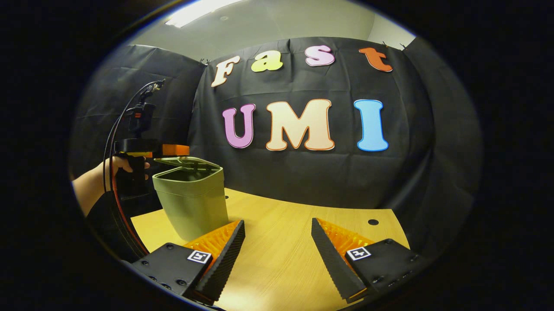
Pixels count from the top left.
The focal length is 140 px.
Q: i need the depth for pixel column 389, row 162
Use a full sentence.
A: Looking through the camera, pixel column 389, row 162 is about 518 mm away.
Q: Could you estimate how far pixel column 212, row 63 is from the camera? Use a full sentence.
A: The camera is separated from pixel column 212, row 63 by 895 mm.
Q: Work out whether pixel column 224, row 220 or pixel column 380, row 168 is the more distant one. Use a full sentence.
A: Of pixel column 224, row 220 and pixel column 380, row 168, the one with the larger depth is pixel column 380, row 168.
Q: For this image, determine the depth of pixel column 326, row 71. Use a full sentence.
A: Pixel column 326, row 71 is at a depth of 603 mm.
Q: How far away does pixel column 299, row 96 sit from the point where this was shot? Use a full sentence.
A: The estimated depth of pixel column 299, row 96 from the camera is 677 mm.
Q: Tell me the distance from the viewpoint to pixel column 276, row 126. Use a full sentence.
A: Pixel column 276, row 126 appears at a camera distance of 741 mm.
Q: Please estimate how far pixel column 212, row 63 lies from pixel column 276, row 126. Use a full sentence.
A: Pixel column 212, row 63 and pixel column 276, row 126 sit about 1048 mm from each other.
